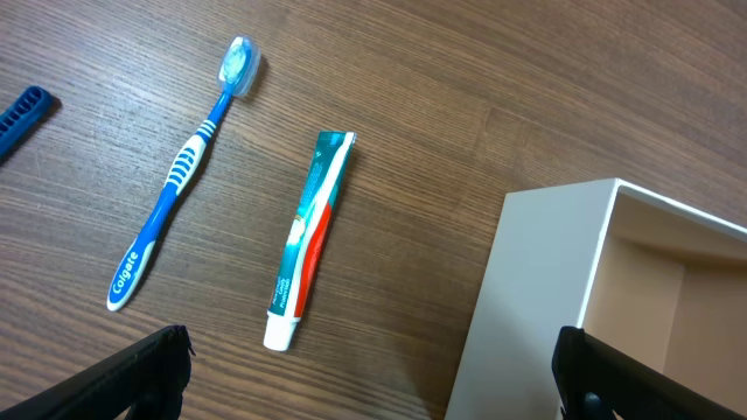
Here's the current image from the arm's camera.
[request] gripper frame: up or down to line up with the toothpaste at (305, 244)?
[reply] To aim directly at the toothpaste at (305, 244), the end effector must shift, in its own frame, down.
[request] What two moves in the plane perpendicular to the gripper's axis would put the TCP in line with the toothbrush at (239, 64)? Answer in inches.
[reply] You'd move 3.2 in to the left and 2.0 in up.
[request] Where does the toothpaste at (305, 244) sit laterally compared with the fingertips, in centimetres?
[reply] Something like 4.2 cm to the left.
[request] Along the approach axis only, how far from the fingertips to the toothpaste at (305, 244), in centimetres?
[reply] About 13.0 cm, forward only.
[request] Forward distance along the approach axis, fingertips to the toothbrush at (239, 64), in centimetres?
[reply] Approximately 17.4 cm.
